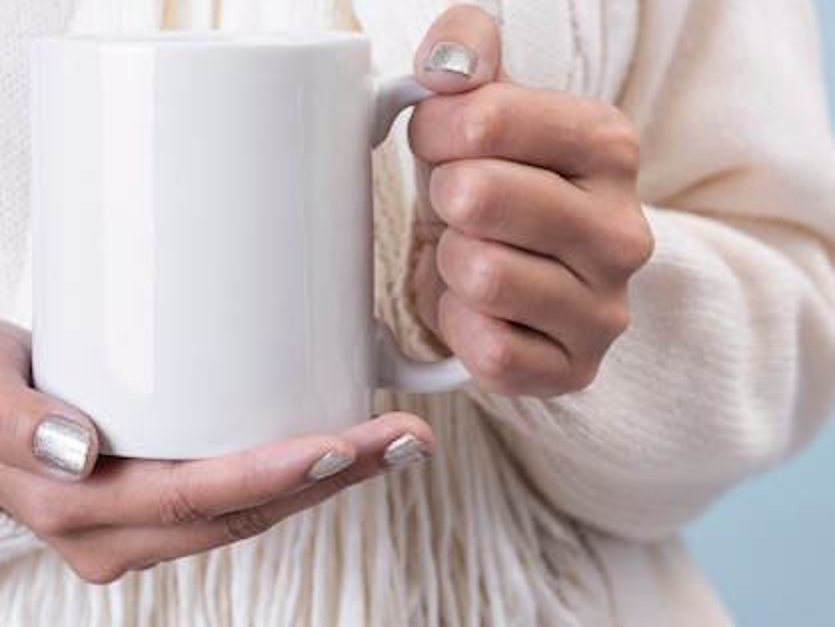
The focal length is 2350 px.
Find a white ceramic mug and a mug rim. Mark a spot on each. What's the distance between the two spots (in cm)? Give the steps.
White ceramic mug: at (212, 236), depth ≈ 54.6 cm
Mug rim: at (216, 36), depth ≈ 57.6 cm
Offset across the image ≈ 4.8 cm
Depth offset = 57.6 - 54.6 = 3.0 cm
Distance = √(offset across the image² + depth offset²) = √(4.8² + 3.0²) = 5.7 cm
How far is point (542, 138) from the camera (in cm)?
56.5
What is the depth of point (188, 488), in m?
0.56
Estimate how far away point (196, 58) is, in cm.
53.7
